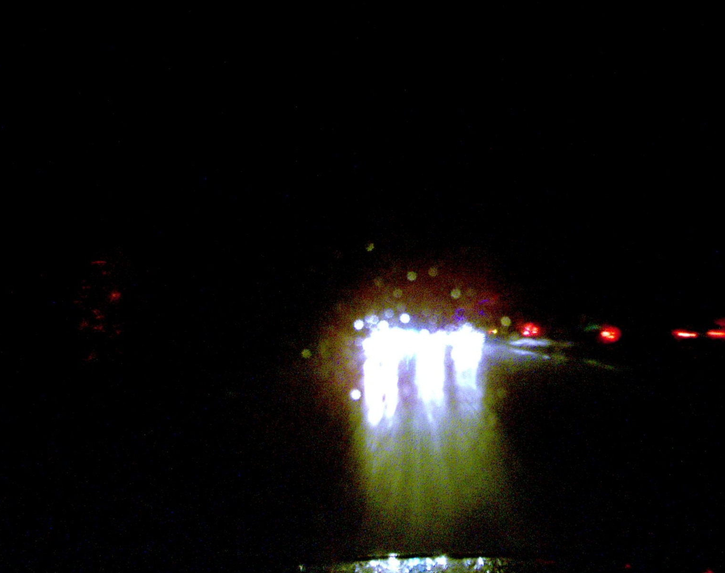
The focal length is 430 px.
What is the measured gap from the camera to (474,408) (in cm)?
902

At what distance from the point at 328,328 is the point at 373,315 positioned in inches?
788

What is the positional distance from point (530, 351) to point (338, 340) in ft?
90.4

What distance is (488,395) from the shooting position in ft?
35.5

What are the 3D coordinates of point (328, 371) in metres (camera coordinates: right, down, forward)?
(-1.60, 3.99, 20.62)

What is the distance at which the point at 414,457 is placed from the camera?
1.02 m

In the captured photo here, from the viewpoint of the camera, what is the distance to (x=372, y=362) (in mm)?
25270

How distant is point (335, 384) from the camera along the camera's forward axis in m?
15.1

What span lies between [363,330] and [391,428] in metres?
62.7

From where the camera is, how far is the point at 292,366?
24905 millimetres

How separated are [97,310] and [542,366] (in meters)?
17.5

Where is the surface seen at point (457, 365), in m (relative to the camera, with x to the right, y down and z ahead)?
(4.70, 3.86, 20.69)

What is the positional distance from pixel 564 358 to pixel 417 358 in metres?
9.44

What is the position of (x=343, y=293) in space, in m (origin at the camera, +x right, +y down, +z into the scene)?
(-1.78, 0.70, 44.51)

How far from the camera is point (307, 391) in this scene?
13.5m

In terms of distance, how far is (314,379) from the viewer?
1717 cm

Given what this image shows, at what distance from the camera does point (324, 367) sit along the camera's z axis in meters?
23.0
